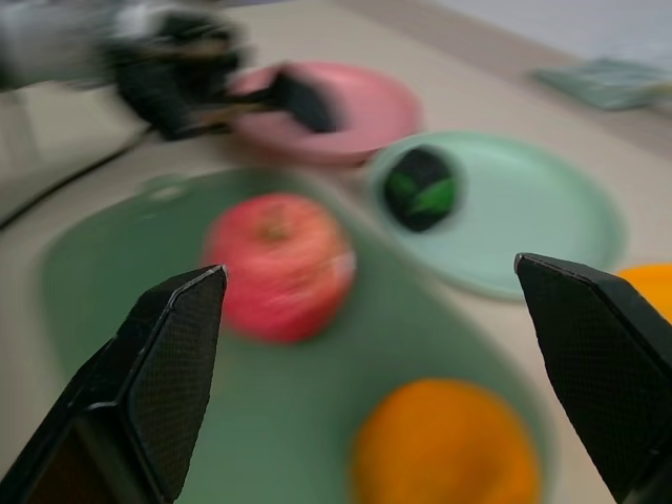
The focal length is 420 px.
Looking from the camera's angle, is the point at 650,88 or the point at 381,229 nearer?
the point at 381,229

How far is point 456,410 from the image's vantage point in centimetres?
16.1

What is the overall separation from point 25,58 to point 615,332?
0.31m

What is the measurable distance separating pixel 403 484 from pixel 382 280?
0.14 metres

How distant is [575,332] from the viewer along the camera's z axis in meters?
0.08

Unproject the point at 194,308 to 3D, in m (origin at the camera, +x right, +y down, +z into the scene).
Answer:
(-0.026, 0.011, 0.080)

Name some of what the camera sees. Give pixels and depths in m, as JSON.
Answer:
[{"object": "orange fruit", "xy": [447, 452], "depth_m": 0.151}]

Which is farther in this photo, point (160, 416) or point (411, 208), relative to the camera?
point (411, 208)

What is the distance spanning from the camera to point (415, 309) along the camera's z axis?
0.26 meters

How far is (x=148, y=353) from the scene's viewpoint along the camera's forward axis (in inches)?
2.43

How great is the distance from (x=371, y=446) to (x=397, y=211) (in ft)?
0.59

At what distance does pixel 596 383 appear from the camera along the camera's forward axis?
0.233ft

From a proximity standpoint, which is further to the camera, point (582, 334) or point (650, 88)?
point (650, 88)

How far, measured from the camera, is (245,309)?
8.17 inches

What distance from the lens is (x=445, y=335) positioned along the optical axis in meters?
0.25

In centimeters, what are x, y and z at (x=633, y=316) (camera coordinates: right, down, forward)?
(4.8, 1.1, 6.5)

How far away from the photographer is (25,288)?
25.4 centimetres

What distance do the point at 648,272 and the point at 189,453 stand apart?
1.072 ft
